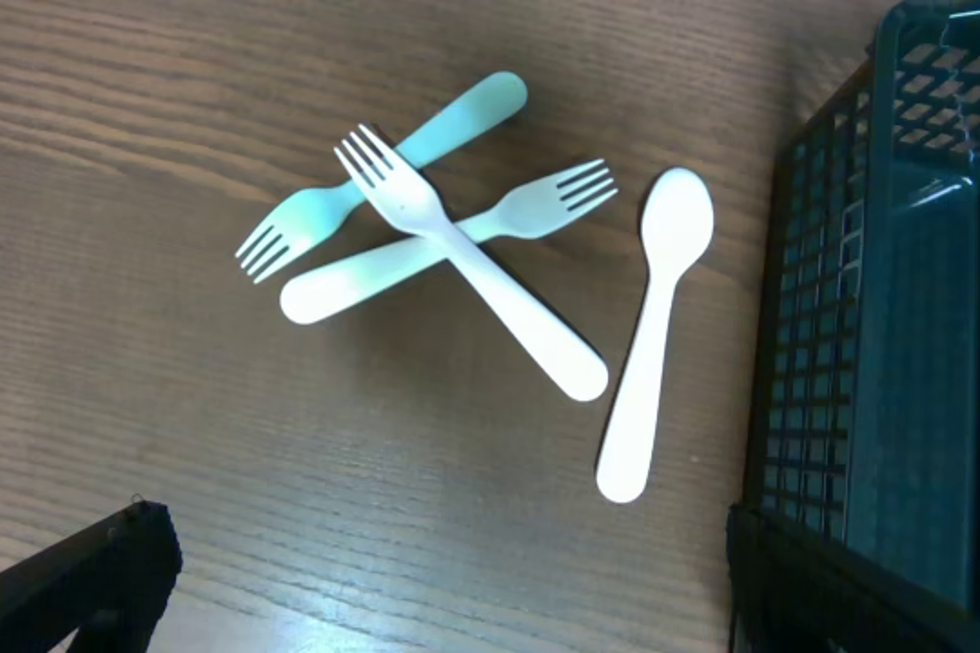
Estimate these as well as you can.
Query: Viewed in portrait after a clockwise quarter-turn, does the basket near (922, 488) lie toward the top or bottom?
Result: bottom
Query: If this photo were mirrored left to right, would the part of the basket near (922, 488) end up on the right half?
Result: no
